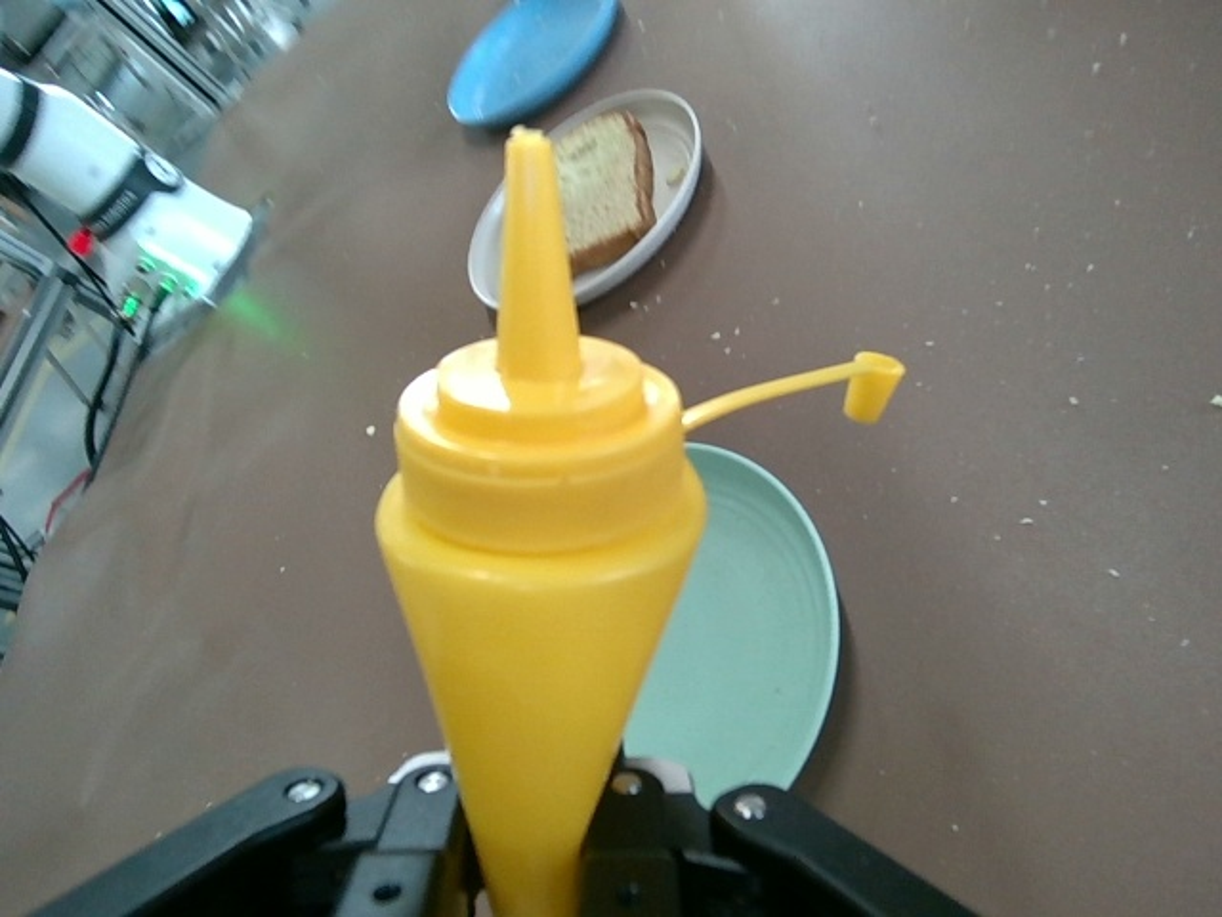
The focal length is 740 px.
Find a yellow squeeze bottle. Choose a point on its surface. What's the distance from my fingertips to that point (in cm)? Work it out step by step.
Where the fingertips would meet: pixel (567, 731), depth ≈ 16.4 cm
Yellow squeeze bottle: pixel (541, 524), depth ≈ 8.6 cm
Ahead = object depth - fingertip depth = 8.6 - 16.4 = -7.8 cm
Right of the fingertips ≈ 0.2 cm
Down from the fingertips ≈ -5.3 cm
Straight-line distance = √(ahead² + right² + down²) = √((-7.8)² + 0.2² + (-5.3)²) = 9.4 cm
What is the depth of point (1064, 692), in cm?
25.4
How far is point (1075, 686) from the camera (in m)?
0.25
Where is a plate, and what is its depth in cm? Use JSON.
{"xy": [669, 119], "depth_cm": 53.0}
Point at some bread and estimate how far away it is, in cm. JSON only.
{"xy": [604, 163], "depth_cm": 53.4}
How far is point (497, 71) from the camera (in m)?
0.75
